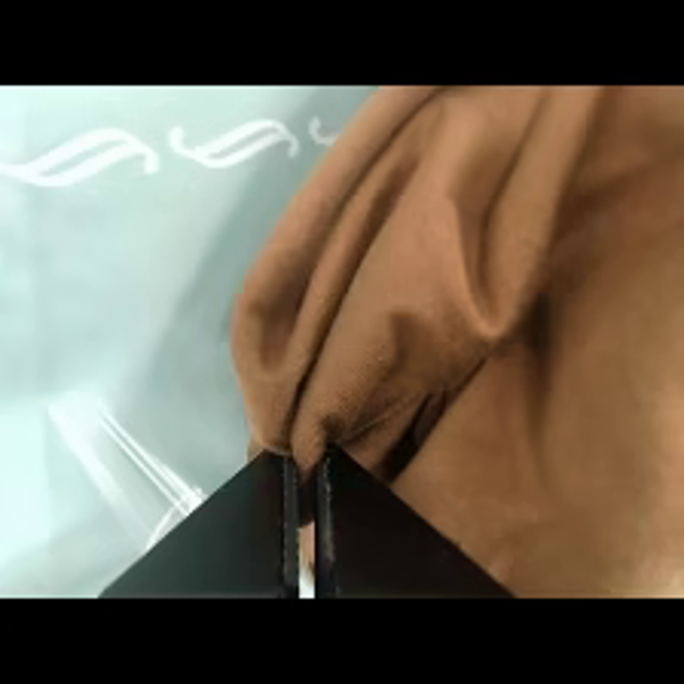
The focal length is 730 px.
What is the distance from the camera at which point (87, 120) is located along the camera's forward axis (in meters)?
0.127

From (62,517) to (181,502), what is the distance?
3.2cm

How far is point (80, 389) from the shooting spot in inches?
6.00

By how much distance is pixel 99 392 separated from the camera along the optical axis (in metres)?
0.156

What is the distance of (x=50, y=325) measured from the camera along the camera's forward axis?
141 millimetres

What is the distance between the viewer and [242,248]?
0.531 feet

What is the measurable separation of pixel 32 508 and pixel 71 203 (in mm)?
69

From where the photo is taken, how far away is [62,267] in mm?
136

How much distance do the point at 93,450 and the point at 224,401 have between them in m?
0.034

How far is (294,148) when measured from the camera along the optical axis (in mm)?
158

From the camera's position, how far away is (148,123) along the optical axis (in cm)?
13.4

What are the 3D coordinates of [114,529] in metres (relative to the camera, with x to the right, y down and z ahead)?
(-0.050, 0.043, 0.178)

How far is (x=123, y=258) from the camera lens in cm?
14.4

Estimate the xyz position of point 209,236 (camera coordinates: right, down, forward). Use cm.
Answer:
(-2.3, -2.5, 15.4)

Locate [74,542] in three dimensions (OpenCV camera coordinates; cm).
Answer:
(-5.7, 4.4, 17.2)

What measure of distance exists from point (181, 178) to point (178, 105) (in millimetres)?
14

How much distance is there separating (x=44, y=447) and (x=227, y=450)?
4.9 centimetres

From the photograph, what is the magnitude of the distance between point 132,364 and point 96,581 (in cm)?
6.2
